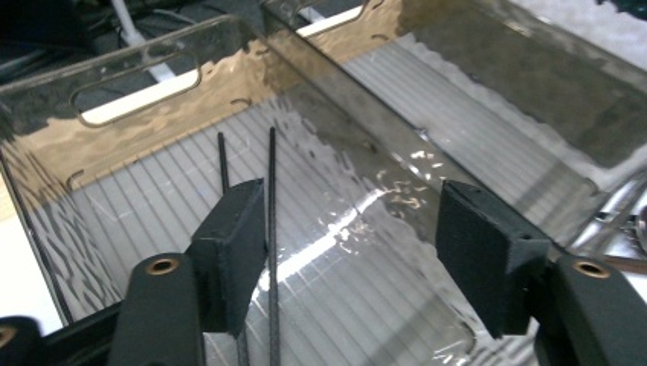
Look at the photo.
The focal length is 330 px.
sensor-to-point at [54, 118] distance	20.1 centimeters
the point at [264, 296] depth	19.8 centimeters
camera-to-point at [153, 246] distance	21.1 centimeters
